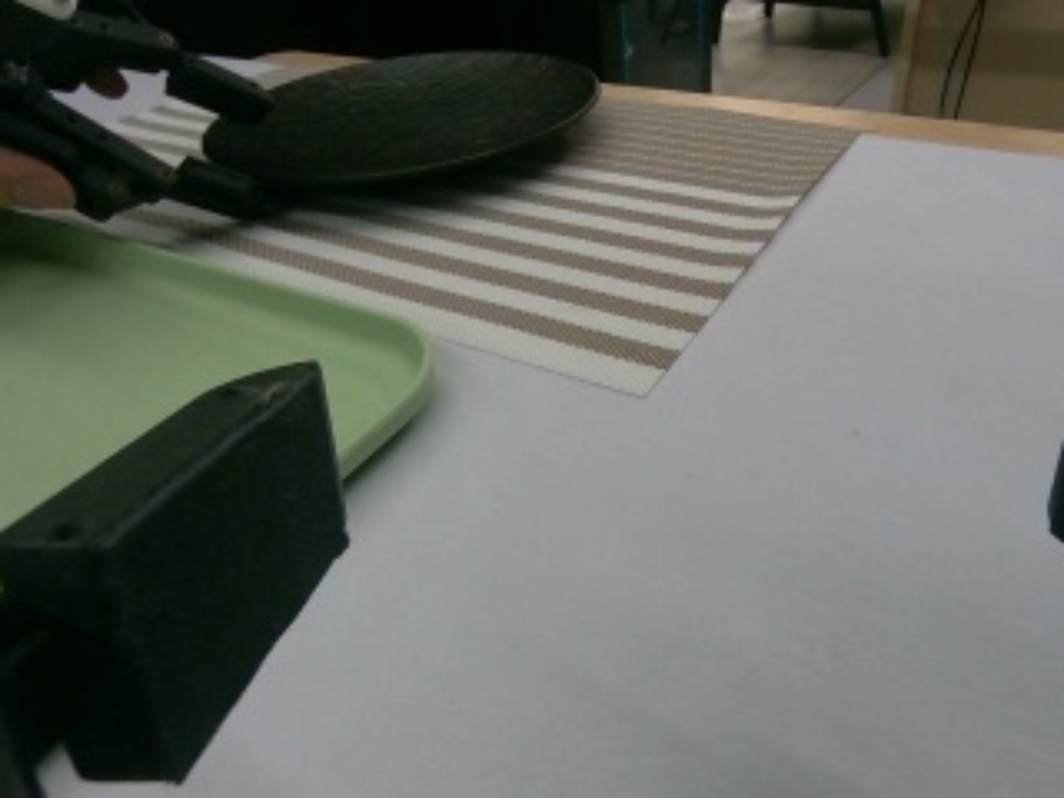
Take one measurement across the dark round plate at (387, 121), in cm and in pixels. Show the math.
Actual size ≈ 20.3 cm
Edges: (208, 153), (598, 82)
Size in pixels = √((598 − 208)² + (153 − 82)²) = 396 px
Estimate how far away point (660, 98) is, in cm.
50.9
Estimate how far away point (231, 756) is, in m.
0.142
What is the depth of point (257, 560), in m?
0.072
